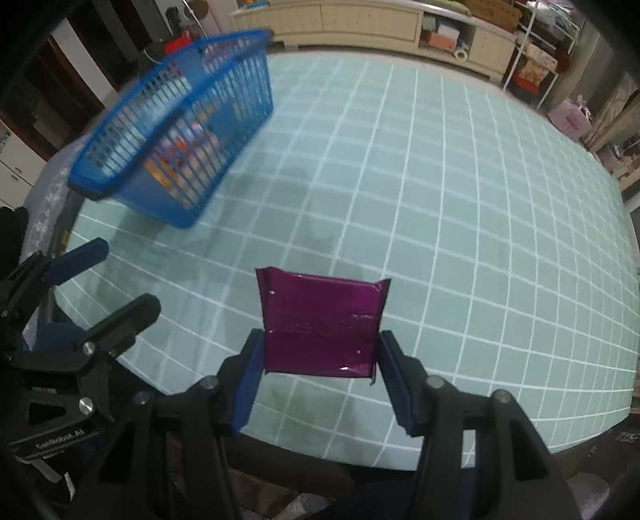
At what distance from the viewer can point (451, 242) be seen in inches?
8.45

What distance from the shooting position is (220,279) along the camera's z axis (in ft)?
0.723

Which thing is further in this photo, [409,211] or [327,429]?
[409,211]

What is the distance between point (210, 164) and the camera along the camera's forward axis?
0.746ft

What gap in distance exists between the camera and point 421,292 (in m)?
0.202

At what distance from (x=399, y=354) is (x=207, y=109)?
250 mm

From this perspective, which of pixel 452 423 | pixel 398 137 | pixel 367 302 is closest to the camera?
pixel 452 423

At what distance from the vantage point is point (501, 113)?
26.9cm

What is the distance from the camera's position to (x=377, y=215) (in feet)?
0.747

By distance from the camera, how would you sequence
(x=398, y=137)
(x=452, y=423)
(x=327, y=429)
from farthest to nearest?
(x=398, y=137) > (x=327, y=429) > (x=452, y=423)

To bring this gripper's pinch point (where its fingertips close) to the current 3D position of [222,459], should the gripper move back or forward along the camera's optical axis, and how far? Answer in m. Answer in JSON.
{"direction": "back", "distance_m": 0.083}

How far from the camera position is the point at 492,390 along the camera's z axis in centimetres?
16.6

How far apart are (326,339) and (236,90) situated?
0.258 metres

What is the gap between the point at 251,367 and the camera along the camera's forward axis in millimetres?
89

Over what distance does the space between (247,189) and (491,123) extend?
37.9 centimetres

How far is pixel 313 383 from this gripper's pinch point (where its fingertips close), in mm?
78

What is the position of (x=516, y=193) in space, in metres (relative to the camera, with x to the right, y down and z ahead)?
(0.249, -0.101, 0.227)

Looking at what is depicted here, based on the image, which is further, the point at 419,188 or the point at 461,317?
the point at 419,188

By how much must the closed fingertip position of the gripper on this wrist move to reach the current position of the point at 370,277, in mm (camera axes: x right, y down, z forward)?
(41, -32, 81)

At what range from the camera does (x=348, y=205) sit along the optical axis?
233 millimetres

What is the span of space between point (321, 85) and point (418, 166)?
0.212m

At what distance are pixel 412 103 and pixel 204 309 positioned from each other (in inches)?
14.93

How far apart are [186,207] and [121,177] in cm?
9.1

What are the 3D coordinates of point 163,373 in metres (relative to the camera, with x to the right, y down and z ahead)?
(-0.163, 0.103, 0.196)

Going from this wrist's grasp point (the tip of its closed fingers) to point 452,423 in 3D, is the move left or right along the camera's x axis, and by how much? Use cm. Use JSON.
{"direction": "right", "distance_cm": 3.7}

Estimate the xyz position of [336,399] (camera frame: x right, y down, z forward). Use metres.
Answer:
(0.011, 0.104, 0.179)

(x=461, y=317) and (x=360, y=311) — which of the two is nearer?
(x=360, y=311)
